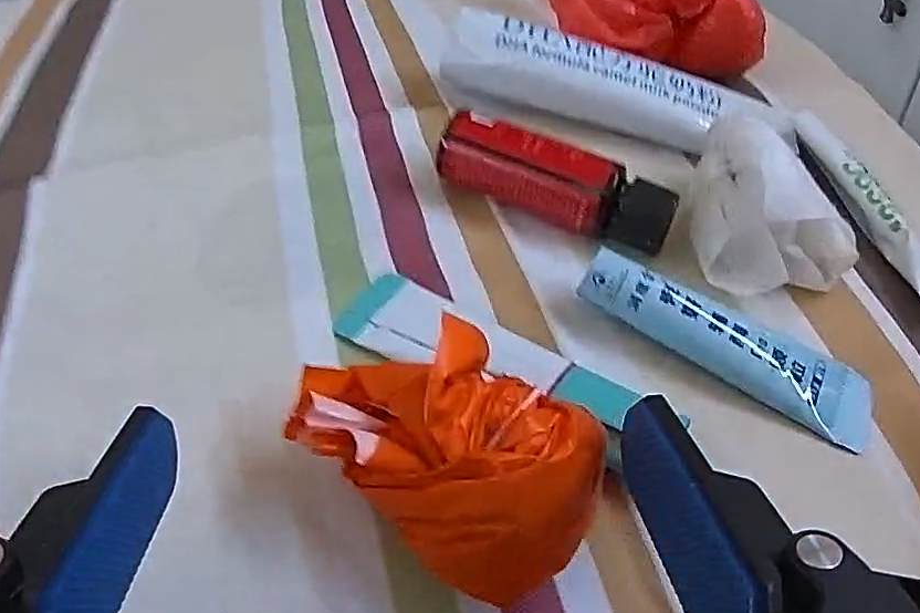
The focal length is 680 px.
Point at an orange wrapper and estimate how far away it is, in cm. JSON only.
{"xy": [482, 470], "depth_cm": 10.6}
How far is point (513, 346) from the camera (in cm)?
15.5
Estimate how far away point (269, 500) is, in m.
0.136
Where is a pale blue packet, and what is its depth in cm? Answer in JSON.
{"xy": [826, 395], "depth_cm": 14.2}
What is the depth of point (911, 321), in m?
0.162
